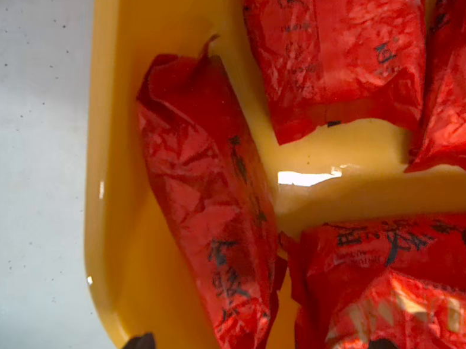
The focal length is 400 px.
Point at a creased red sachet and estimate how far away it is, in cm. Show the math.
Position in the image: (200, 152)
Edge pixels: (159, 55), (268, 333)
Size in pixels = sqrt((268 - 159)^2 + (333 - 55)^2) = 299 px
True size ≈ 8.3 cm
Depth = focal length * true size / size in pixels = 400 * 8.3 / 299 = 11.1 cm
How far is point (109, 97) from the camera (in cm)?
9.2
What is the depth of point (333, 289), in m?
0.136
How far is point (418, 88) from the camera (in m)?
0.134
